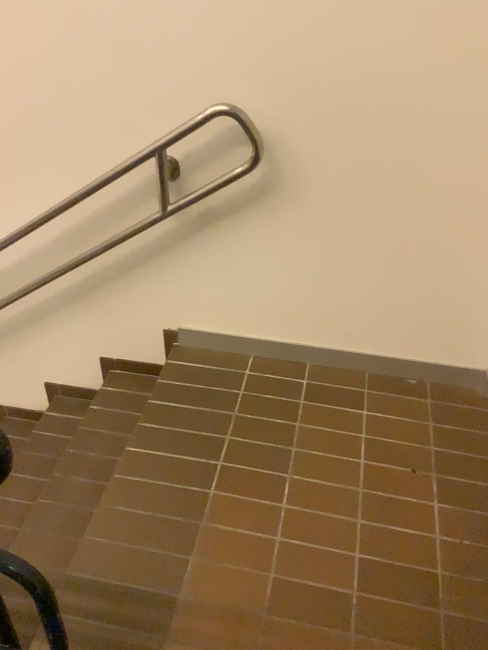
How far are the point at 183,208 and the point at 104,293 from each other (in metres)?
0.51

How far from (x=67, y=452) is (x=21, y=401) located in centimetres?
61

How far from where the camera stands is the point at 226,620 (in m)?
1.40

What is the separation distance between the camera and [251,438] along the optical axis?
6.14 feet

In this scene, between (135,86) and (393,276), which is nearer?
(135,86)

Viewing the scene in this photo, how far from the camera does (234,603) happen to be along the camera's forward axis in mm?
1439

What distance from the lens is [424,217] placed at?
5.78 feet

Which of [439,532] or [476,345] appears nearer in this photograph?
[439,532]

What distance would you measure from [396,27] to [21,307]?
1630 millimetres

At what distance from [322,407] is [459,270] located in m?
0.61

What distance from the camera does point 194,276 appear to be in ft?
6.75

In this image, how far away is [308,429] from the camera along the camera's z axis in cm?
191

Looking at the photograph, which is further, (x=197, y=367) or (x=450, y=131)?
(x=197, y=367)

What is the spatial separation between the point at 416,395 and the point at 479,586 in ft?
2.23

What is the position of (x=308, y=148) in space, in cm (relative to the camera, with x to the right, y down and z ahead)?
(18, -50, 171)

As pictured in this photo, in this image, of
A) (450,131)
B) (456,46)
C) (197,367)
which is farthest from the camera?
(197,367)

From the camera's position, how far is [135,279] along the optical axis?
212 cm

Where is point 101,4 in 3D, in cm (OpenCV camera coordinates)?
(-38, -85, 159)

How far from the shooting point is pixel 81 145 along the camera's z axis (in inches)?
72.7

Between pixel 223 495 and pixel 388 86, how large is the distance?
1.19 metres

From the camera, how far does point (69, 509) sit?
6.12 feet

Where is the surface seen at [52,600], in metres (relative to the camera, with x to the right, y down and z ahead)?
(-0.34, 0.49, 1.06)

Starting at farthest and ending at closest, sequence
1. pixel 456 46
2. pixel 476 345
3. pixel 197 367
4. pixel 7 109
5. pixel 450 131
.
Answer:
pixel 197 367, pixel 476 345, pixel 7 109, pixel 450 131, pixel 456 46
